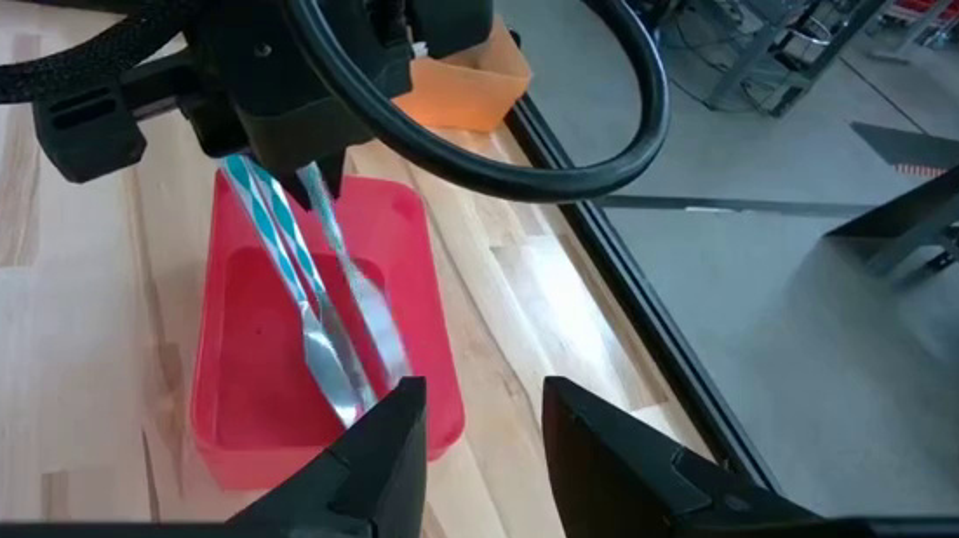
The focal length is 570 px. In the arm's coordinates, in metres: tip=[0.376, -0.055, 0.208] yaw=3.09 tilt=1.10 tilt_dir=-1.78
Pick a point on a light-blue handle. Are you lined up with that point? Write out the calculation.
Light-blue handle: pixel (286, 270)
Spot straight below the gripper: below the image
Offset right in the image ≈ -0.058 m
Offset up in the image ≈ 0.171 m
Image right, in the arm's axes = (cos(yaw), sin(yaw)) = (cos(3.09), sin(3.09)) = (-0.999, 0.052)
Image up, in the arm's axes = (-sin(yaw), cos(yaw)) = (-0.052, -0.999)
Move = offset right · image right + offset up · image up = -0.058 · (-0.999, 0.052) + 0.171 · (-0.052, -0.999) = (0.049, -0.174) m
New position = tip + move = (0.376, -0.055) + (0.049, -0.174) = (0.425, -0.229) m
Length of the move = √(0.049² + (-0.174)²) = 0.181 m
Lined up (within 0.02 m)? 0.181 ≥ 0.02, so no
